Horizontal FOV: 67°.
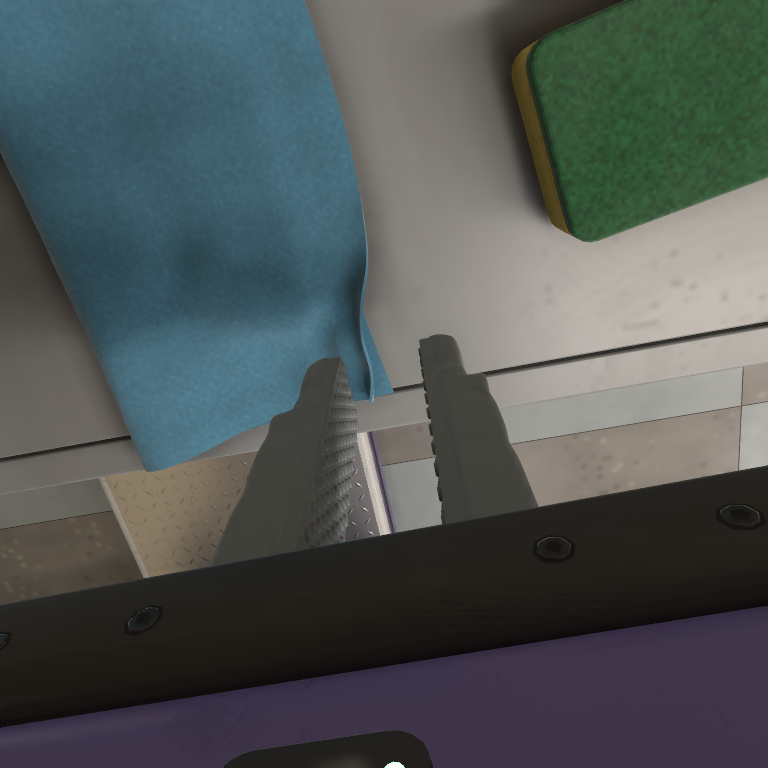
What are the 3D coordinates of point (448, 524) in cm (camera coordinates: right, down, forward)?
(0.8, 1.8, 7.5)

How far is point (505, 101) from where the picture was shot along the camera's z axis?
20.5 centimetres

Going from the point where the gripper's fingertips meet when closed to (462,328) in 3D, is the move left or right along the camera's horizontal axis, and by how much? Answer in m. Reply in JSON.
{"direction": "right", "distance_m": 0.031}

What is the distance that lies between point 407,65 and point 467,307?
0.091m

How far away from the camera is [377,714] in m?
0.051

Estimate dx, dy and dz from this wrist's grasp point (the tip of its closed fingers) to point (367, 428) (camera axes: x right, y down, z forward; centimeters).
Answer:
(-0.9, 2.1, 7.3)

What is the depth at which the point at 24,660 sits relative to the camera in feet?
0.228

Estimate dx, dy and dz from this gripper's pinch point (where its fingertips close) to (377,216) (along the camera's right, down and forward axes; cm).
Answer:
(-0.4, -6.3, 3.5)

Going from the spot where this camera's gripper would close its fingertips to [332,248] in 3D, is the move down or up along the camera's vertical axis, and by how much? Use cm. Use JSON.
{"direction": "up", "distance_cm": 5.2}

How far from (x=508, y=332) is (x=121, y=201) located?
158 mm

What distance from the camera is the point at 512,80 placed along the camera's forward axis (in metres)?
0.199

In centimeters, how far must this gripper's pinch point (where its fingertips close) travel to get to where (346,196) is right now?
7.7

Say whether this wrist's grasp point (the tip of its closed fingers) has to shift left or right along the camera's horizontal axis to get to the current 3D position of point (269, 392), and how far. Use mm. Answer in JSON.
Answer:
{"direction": "left", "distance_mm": 50}

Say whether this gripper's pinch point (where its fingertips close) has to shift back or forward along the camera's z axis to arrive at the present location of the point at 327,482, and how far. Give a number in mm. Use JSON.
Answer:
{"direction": "back", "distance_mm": 58}

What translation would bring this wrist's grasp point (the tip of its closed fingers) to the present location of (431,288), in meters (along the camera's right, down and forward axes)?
(0.018, -0.038, 0.046)

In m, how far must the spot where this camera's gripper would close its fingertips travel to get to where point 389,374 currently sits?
0.061

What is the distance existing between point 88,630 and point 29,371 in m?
0.214

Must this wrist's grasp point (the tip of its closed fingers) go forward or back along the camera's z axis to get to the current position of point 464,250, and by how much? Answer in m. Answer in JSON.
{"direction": "forward", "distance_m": 0.040}

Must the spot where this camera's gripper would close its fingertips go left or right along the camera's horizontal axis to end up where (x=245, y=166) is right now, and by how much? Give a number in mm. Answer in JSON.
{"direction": "left", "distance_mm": 52}

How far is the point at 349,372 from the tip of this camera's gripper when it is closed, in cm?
5.3
